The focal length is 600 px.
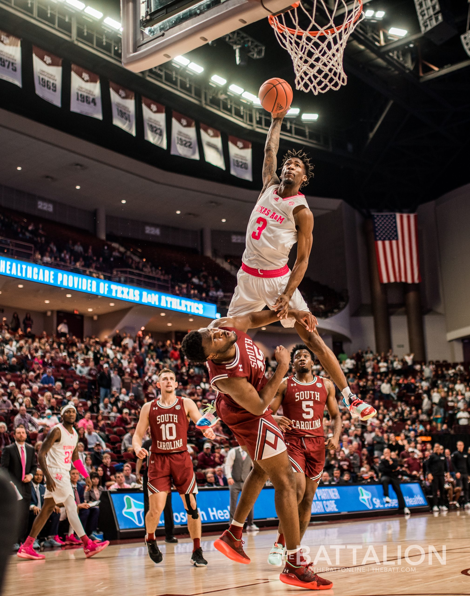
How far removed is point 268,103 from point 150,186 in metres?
23.3

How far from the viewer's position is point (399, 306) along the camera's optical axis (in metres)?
34.7

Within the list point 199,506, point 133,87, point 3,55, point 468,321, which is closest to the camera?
point 199,506

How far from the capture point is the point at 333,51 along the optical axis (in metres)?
8.10

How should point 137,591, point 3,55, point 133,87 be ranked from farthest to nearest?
point 133,87 → point 3,55 → point 137,591

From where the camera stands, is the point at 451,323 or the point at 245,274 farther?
the point at 451,323

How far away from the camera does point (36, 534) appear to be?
7859mm

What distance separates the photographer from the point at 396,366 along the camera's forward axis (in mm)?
29609

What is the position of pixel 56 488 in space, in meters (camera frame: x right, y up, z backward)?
(-2.39, -2.55, -7.95)

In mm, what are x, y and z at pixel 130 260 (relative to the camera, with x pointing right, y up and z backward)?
(-5185, 1859, -29453)

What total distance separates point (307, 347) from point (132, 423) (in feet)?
36.4

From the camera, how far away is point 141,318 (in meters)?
28.4

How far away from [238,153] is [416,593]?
81.8ft

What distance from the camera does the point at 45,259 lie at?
24.2 m

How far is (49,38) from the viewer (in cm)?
2281

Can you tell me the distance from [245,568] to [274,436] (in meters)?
2.03

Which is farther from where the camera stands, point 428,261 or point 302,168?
point 428,261

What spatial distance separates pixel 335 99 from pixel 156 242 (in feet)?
39.1

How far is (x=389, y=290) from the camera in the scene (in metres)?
35.0

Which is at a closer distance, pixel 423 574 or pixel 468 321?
pixel 423 574

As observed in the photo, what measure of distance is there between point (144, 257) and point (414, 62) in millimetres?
15640

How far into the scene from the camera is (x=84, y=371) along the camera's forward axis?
62.4 ft

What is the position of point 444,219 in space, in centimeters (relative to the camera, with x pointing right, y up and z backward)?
(1166, 438, -3322)
